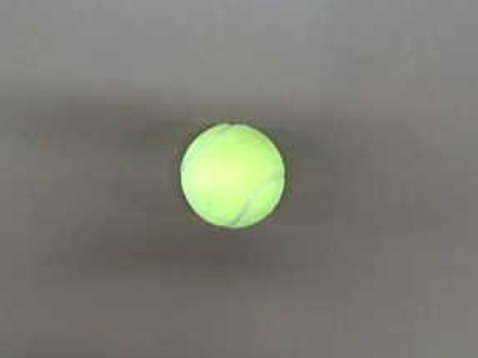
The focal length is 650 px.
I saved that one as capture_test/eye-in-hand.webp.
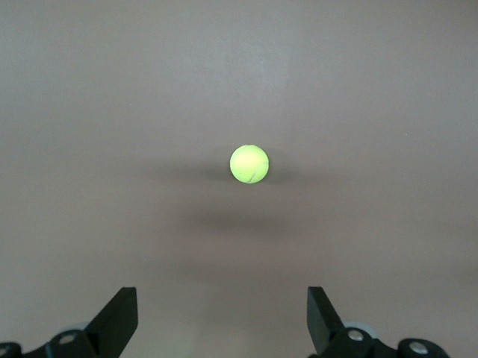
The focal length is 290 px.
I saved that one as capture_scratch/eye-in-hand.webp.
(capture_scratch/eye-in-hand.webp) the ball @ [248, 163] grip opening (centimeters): 6.6
